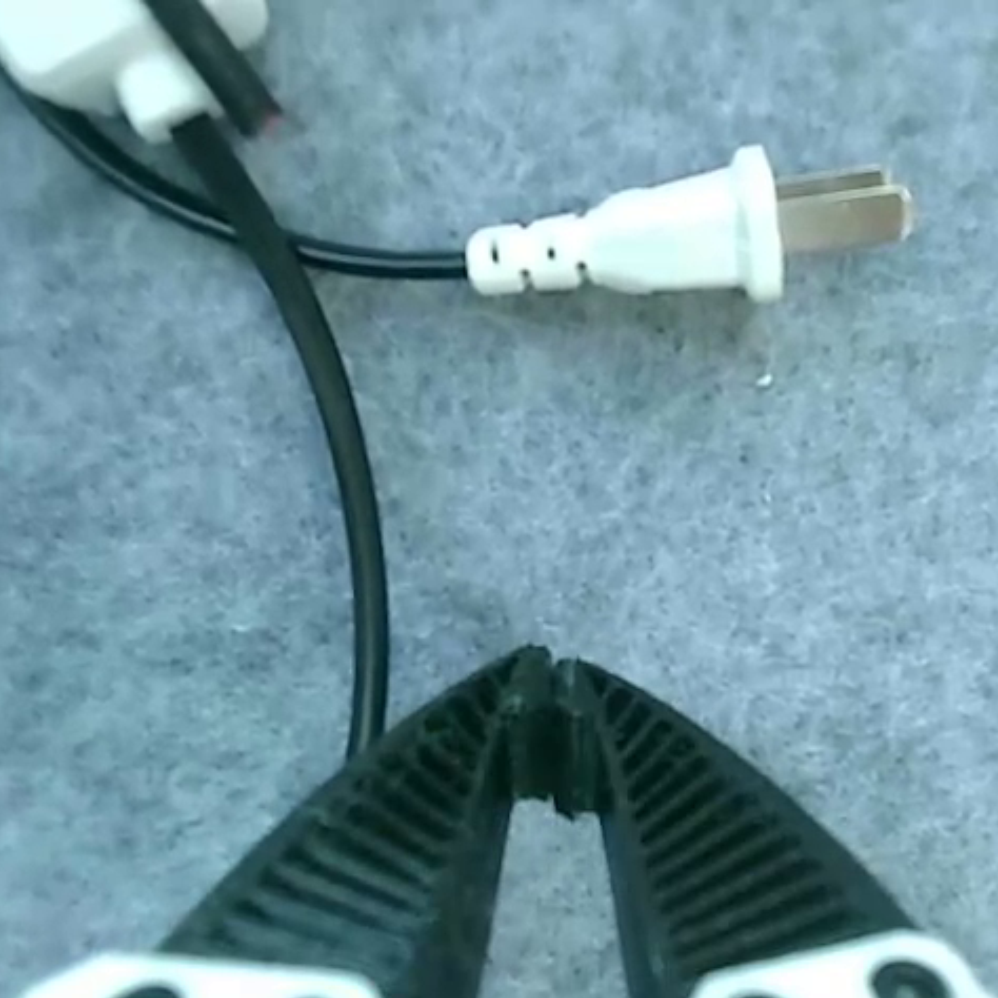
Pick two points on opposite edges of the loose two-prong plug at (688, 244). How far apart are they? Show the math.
Real size ≈ 4.7 cm
Endpoints: (538, 292), (892, 181)
Size in the image = √((892 - 538)² + (292 - 181)²) = 371 px
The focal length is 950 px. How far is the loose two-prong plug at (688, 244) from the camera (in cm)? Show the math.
Depth = focal length · real size / size in the image = 950 · 4.7 / 371 = 12.0 cm
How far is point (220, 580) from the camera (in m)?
0.140
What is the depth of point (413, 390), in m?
0.137
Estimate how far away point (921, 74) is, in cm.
13.1
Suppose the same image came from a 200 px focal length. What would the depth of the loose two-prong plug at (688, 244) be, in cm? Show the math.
Depth = focal length · real size / size in the image = 200 · 4.7 / 371 = 2.5 cm
